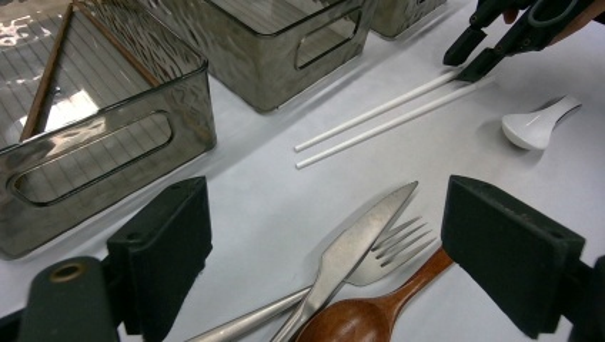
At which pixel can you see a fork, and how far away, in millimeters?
[400, 238], 218 millimeters

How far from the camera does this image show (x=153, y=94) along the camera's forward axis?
0.169 meters

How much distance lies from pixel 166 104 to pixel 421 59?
0.910 ft

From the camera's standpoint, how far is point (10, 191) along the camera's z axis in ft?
0.493

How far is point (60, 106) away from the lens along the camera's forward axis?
0.248 metres

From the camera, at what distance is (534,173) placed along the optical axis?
0.870 ft

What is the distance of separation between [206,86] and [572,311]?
193 millimetres

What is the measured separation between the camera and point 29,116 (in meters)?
0.235

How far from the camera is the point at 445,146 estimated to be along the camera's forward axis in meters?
0.272

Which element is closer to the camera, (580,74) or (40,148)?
(40,148)

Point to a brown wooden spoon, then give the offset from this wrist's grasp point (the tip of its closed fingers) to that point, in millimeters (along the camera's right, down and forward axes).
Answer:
(371,314), offset (30, 75, 63)

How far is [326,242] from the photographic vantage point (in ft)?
0.694

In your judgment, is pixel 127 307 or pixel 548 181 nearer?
pixel 127 307

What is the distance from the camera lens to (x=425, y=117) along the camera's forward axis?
28.9 centimetres

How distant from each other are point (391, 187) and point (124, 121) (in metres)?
0.187

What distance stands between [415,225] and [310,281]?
0.088 meters

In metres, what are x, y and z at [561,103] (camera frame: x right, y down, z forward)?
(0.254, -0.067, 0.300)

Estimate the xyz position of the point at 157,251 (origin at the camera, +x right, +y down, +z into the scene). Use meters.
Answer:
(-0.031, 0.017, 0.066)

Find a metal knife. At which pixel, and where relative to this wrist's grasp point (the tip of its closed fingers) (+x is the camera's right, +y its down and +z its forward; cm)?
(357,241), offset (2.7, 3.9, 9.2)

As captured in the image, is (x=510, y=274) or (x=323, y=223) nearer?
(x=510, y=274)
